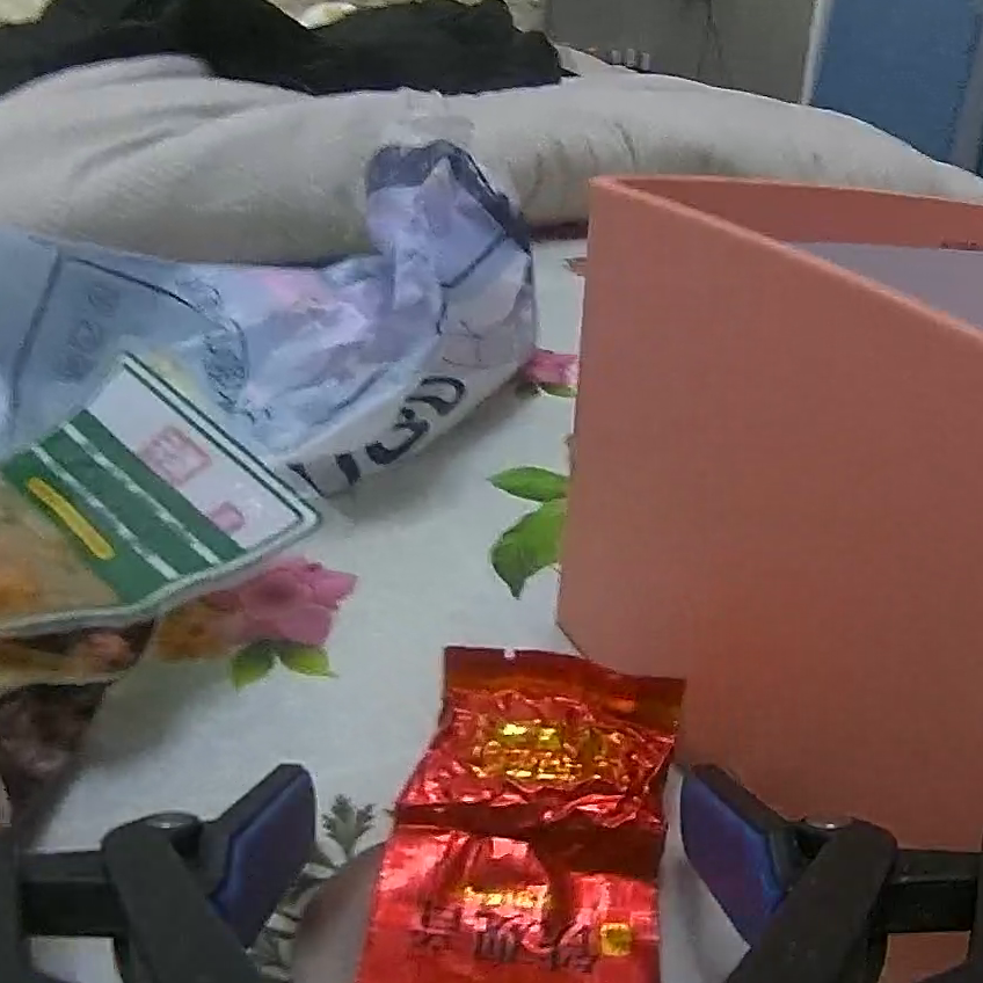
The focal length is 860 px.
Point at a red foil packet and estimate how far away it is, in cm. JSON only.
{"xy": [519, 860], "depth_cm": 15.3}
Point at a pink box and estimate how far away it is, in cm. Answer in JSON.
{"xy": [977, 515], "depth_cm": 9.8}
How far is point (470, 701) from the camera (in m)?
0.18
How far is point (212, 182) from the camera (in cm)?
41.0
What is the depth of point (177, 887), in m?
0.08
